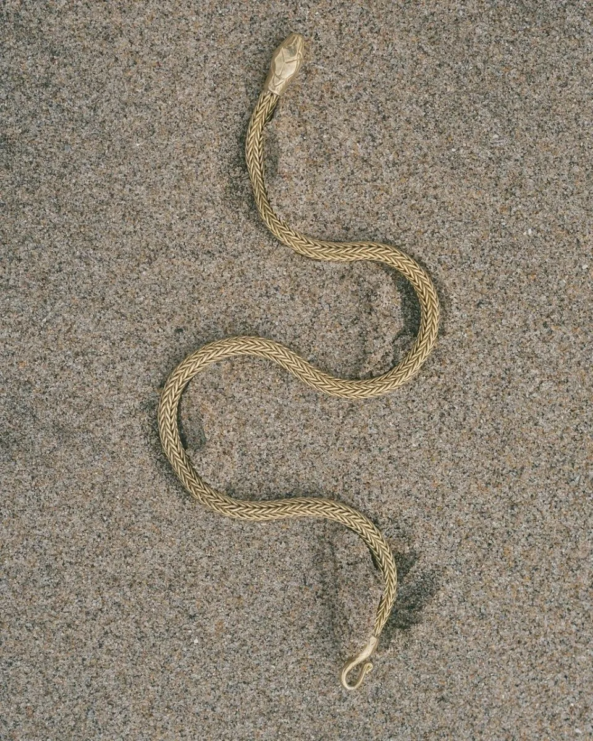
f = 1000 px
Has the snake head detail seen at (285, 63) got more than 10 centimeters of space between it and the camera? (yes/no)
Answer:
Yes
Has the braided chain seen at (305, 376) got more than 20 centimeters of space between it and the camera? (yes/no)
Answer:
No
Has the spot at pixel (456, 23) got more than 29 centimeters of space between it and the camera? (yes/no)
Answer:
No
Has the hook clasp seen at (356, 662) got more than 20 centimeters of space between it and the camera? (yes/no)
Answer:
No
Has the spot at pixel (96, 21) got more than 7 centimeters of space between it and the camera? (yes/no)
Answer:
Yes
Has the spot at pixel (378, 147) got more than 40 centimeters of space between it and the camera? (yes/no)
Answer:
No
